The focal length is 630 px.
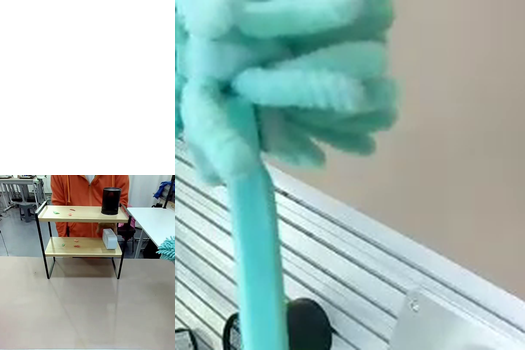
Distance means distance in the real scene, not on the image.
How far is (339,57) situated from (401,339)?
1.775 feet

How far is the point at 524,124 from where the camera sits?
0.40 metres

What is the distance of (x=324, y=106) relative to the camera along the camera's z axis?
0.365 ft

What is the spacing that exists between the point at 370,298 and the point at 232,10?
0.57 meters

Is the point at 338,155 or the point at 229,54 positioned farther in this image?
the point at 338,155

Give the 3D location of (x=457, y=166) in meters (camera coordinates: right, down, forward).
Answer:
(0.075, -0.007, 0.434)

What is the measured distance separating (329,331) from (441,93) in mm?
352

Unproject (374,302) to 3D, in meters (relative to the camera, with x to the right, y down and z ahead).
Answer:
(0.028, 0.131, 0.647)

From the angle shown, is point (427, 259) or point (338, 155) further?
point (427, 259)

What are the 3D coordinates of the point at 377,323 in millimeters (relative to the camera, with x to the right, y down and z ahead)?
(32, 152, 645)

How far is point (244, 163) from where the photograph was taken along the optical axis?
10.8 cm

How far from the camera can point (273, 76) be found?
110 millimetres

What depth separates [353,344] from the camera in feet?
2.18

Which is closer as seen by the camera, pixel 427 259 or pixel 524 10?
pixel 524 10

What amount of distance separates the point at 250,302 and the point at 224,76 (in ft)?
0.14

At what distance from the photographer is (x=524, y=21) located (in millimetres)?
394

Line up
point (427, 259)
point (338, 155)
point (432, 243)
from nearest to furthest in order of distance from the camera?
1. point (432, 243)
2. point (338, 155)
3. point (427, 259)

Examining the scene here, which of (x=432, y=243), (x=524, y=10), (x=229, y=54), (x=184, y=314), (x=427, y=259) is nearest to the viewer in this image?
(x=229, y=54)

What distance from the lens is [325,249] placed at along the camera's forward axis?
27.26 inches

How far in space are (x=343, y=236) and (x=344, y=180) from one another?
185mm

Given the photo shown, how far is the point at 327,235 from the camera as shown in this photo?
0.69 m

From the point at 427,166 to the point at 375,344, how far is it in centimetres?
26.8

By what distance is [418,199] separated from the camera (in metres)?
0.46
